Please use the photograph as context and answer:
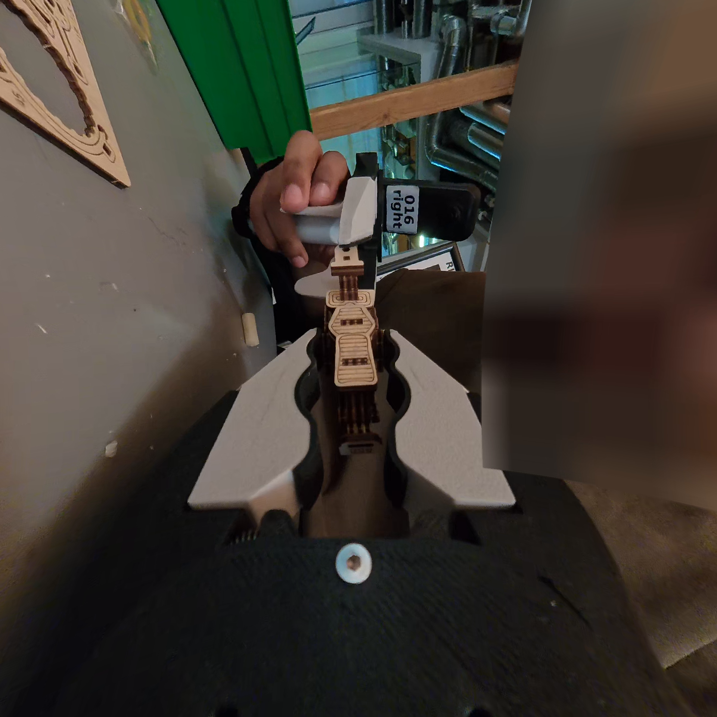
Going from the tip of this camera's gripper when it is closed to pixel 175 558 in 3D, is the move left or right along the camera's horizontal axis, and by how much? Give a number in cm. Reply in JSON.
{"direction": "left", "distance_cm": 3.3}

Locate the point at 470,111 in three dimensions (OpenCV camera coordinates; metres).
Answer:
(0.985, -2.171, 2.648)

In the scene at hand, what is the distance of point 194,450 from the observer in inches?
2.93

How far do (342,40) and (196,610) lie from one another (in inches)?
273.20

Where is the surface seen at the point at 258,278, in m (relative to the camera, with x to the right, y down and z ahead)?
(-0.110, -0.088, 0.331)

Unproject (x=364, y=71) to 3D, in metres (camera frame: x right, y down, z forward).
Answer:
(0.089, -4.442, 4.649)

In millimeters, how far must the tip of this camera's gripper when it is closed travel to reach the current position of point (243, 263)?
191

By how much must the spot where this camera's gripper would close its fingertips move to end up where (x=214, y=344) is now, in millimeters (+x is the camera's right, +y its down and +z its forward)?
(-82, 6, 19)

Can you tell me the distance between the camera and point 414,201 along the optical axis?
10.37 inches

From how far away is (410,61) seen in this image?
345.4 centimetres

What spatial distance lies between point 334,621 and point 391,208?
0.958 ft

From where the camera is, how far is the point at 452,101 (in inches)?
93.10

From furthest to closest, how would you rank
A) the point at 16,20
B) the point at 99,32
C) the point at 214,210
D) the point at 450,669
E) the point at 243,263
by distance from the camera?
the point at 243,263
the point at 214,210
the point at 99,32
the point at 16,20
the point at 450,669

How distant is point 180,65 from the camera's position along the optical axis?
0.854 feet

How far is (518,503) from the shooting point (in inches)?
2.50

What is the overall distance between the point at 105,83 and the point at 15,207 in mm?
105

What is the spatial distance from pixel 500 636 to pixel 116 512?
0.304 ft

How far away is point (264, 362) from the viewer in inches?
10.37

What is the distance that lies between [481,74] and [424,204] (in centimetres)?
299.0

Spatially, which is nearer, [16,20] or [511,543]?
[511,543]

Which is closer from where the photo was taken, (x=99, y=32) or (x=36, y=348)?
(x=36, y=348)

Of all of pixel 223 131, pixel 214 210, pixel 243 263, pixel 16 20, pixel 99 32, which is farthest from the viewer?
pixel 223 131

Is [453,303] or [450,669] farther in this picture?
[453,303]

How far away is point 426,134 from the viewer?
3621 millimetres

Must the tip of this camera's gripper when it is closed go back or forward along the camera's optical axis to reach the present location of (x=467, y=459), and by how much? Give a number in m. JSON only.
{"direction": "back", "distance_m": 0.080}

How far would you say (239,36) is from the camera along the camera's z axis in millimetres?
263

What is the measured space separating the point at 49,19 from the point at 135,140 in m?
0.044
